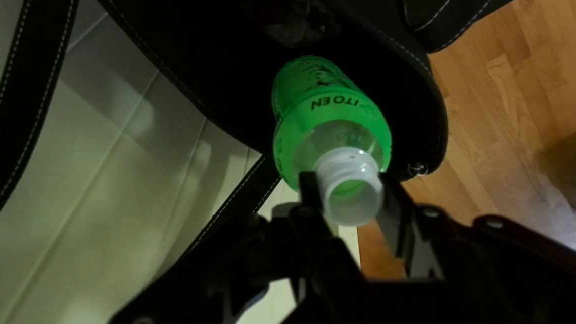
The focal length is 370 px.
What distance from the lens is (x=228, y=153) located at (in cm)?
48.4

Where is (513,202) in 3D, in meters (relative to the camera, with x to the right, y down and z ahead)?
(0.868, 0.155, 1.449)

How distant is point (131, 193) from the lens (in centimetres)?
35.1

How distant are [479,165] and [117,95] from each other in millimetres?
1282

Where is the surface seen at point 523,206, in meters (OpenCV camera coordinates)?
(0.914, 0.174, 1.465)

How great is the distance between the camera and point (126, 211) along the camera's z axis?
341mm

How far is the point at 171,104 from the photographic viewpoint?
0.431m

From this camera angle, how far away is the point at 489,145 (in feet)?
4.157

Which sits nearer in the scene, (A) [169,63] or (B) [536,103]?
(A) [169,63]

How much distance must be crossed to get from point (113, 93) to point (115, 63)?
0.121 ft

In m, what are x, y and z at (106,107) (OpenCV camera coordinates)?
(-0.180, -0.054, 0.359)

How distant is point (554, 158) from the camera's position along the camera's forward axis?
129.4 cm

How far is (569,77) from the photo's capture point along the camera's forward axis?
1088 millimetres

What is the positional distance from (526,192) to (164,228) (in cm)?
145.8

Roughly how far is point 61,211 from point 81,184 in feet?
0.093

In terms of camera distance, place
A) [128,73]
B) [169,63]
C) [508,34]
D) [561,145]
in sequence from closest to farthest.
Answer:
1. [169,63]
2. [128,73]
3. [508,34]
4. [561,145]

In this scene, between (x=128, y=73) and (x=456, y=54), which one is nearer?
(x=128, y=73)

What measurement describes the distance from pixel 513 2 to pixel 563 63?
262 millimetres

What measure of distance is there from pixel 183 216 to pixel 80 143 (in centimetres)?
12.5

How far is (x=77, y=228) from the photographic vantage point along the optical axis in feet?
0.987

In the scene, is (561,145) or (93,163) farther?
(561,145)

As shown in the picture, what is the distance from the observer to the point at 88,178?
1.054 feet

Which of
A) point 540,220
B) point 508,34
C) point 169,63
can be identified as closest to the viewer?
point 169,63
